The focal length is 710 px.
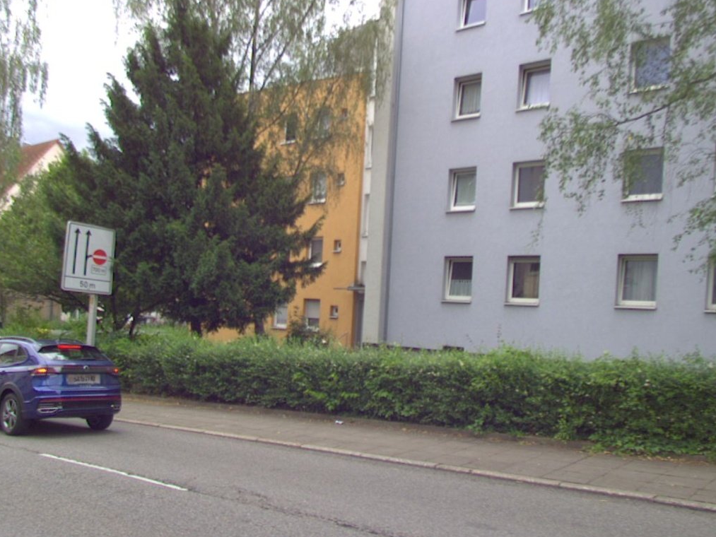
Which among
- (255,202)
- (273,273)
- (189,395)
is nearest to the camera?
(189,395)

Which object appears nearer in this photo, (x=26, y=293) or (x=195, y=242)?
(x=195, y=242)

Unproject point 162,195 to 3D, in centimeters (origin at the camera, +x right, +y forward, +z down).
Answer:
(-488, 1737, -177)

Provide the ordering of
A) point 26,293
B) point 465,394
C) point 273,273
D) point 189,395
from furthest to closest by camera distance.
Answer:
point 26,293
point 273,273
point 189,395
point 465,394

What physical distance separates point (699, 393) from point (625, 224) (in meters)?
10.8

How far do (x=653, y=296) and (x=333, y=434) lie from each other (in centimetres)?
1105

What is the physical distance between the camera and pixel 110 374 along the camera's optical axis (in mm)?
11024

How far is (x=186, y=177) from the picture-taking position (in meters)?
17.2

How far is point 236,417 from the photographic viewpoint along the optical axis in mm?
13742

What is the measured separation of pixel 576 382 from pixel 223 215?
32.5 feet

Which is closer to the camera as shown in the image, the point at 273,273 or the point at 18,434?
the point at 18,434

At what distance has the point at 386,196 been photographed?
2378 cm

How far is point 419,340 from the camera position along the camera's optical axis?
2259 centimetres

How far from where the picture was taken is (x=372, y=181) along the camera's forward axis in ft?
96.6

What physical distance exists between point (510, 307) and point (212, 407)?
9.77 meters

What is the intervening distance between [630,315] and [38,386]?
14.7 meters

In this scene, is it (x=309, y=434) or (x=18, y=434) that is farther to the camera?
(x=309, y=434)

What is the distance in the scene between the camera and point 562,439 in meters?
10.2

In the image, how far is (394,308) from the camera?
2323cm

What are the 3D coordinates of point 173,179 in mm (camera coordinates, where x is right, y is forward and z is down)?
(-4515, 17087, -2118)

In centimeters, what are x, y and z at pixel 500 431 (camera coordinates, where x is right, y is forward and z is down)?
(214, 1074, 240)

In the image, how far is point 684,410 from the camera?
366 inches

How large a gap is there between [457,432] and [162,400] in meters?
7.60
